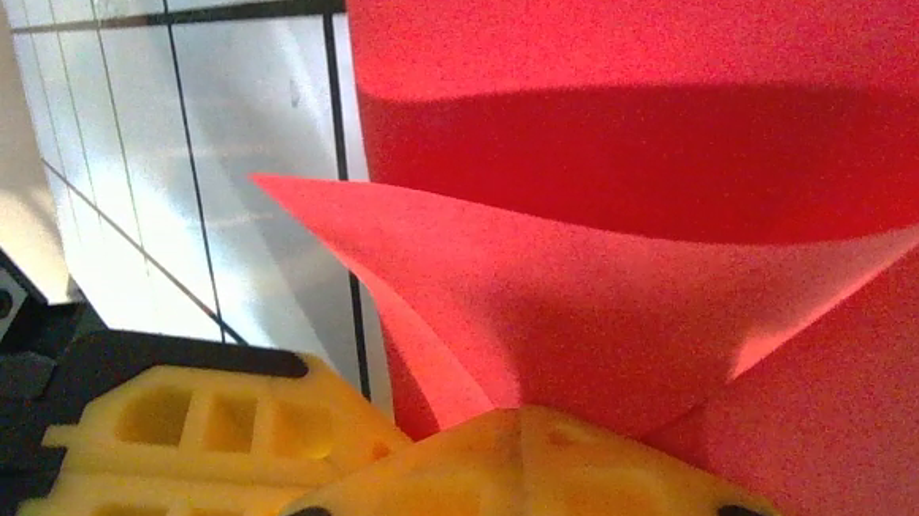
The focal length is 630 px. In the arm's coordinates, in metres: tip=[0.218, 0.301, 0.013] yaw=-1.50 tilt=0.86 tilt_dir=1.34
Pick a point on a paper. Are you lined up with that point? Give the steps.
Paper: at (634, 284)
Going straight down, the gripper lands at: (534, 433)
Error right in the picture: about 0.020 m
Error up in the picture: about 0.030 m
Picture right, in the arm's axes = (cos(yaw), sin(yaw)) = (cos(-1.50), sin(-1.50)) = (0.071, -0.997)
Picture up, in the arm's axes = (-sin(yaw), cos(yaw)) = (0.997, 0.071)
Move = error right * picture right + error up * picture up = 0.020 * (0.071, -0.997) + 0.030 * (0.997, 0.071) = (0.031, -0.018) m
Target = tip + move = (0.218, 0.301) + (0.031, -0.018) = (0.249, 0.283) m
Length of the move = sqrt(0.031^2 + (-0.018)^2) = 0.036 m
Lined up (within 0.02 m)? 0.036 >= 0.02, so no
